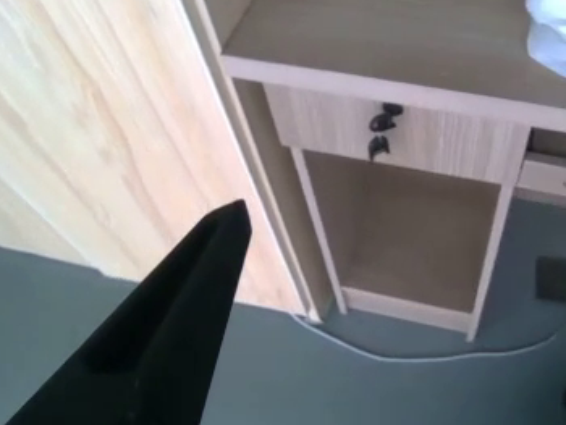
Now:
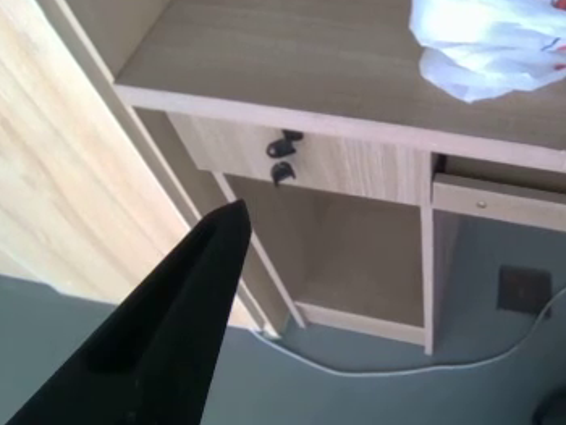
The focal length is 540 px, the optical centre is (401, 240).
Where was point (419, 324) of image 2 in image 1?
[467, 309]
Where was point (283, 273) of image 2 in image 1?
[336, 256]
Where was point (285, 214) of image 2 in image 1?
[346, 195]
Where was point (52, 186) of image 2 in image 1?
[128, 160]
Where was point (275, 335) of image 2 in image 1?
[317, 320]
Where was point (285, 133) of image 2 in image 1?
[385, 107]
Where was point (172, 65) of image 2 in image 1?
[277, 38]
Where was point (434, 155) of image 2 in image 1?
[532, 132]
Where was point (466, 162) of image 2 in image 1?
[563, 139]
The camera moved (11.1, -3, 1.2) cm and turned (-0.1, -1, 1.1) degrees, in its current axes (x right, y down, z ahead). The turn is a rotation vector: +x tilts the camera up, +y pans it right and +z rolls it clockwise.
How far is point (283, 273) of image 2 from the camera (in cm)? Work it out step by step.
In image 1: (336, 256)
Lens distortion: small
Without the rotation = (336, 256) rotated by (0.1, 1, -1.1) degrees = (346, 256)
Disparity in x = 346 − 283 = 63 px
Pixels from centre = 346 − 401 = -55 px
Depth = (focal length × move right − pixels from centre × move ahead) ÷ disparity = (540 × 11.1 − (-55) × 1.2) ÷ 63 = (5994 − (-66)) ÷ 63 = 6060 ÷ 63 = 96.2 cm
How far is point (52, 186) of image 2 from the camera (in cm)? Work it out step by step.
In image 1: (128, 160)
Lens distortion: small
Without the rotation = (128, 160) rotated by (0.1, 1, -1.1) degrees = (138, 165)
Disparity in x = 138 − 52 = 86 px
Pixels from centre = 138 − 401 = -263 px
Depth = (focal length × move right − pixels from centre × move ahead) ÷ disparity = (540 × 11.1 − (-263) × 1.2) ÷ 86 = (5994 − (-315.6)) ÷ 86 = 6309.6 ÷ 86 = 73.4 cm
